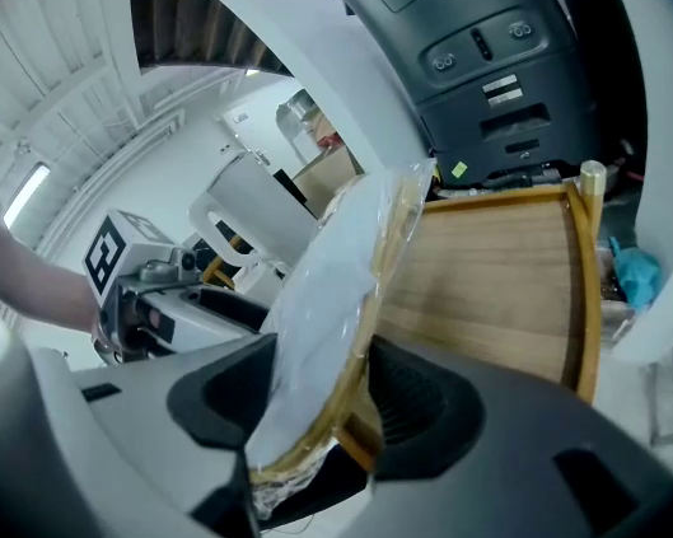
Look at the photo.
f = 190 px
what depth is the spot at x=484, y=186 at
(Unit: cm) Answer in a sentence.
The distance from the camera to the spot at x=484, y=186 is 53.7 cm.
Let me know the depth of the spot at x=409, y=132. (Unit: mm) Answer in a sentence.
The z-distance from the camera to the spot at x=409, y=132 is 702 mm.
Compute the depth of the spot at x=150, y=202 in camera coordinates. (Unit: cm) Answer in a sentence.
Measured from the camera, the spot at x=150, y=202 is 203.7 cm away.
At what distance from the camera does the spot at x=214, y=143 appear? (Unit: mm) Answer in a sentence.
The distance from the camera to the spot at x=214, y=143 is 2391 mm.
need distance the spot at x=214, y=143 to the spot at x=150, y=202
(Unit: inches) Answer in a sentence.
Taking depth into account, the spot at x=214, y=143 and the spot at x=150, y=202 are 54.8 in apart.
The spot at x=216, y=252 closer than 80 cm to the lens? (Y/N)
Y.
